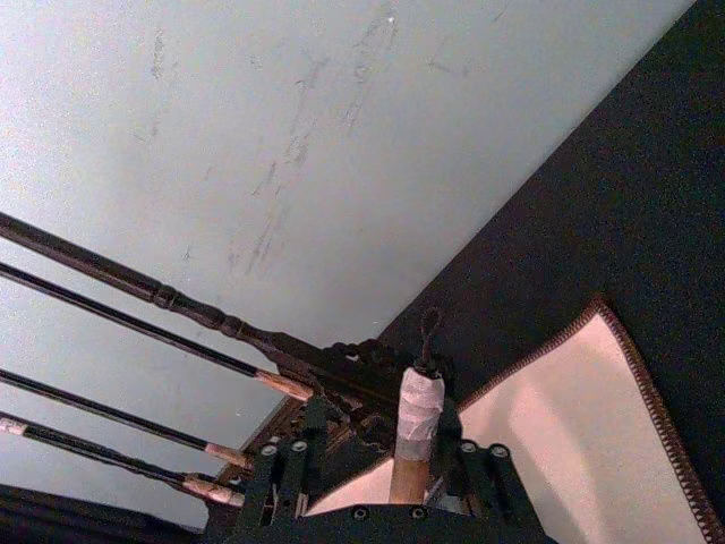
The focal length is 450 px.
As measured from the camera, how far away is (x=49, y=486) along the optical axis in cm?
90.5

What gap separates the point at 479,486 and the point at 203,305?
0.618ft

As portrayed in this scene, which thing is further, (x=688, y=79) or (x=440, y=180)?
(x=440, y=180)

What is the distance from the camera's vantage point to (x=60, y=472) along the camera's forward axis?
0.85m

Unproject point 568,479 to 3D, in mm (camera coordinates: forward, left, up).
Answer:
(207, -98, -97)

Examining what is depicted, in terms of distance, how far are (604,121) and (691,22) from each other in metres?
0.07

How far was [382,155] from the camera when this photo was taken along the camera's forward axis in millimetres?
362

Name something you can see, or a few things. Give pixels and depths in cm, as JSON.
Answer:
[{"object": "brush", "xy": [417, 413], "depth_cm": 15.7}]

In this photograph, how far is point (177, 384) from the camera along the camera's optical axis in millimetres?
620

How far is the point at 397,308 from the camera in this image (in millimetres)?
480

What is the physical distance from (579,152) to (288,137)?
0.22 metres

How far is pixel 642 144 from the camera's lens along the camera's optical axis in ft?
0.84

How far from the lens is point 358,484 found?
39.2cm

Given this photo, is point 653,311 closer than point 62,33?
Yes

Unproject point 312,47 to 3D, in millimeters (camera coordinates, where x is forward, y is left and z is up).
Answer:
(310, 33, 157)

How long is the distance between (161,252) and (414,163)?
0.27 metres

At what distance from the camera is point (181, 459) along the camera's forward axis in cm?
78.6
